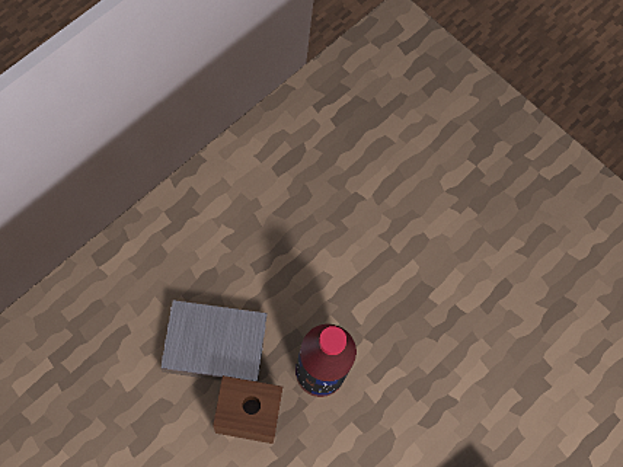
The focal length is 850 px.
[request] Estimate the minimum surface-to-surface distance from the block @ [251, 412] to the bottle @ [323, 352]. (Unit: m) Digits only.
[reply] 0.028
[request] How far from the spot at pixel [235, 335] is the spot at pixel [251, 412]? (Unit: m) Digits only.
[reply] 0.106
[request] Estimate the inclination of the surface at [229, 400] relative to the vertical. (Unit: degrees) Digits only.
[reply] 90
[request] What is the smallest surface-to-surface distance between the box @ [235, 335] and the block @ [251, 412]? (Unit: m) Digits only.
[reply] 0.006
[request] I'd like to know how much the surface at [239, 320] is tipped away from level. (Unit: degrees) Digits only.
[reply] 0
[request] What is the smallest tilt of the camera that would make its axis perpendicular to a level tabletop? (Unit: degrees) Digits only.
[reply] 21
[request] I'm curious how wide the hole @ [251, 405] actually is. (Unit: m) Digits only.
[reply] 0.023
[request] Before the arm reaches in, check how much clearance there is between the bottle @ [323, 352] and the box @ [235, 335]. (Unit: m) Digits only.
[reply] 0.047
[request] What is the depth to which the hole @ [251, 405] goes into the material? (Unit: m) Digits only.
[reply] 0.029
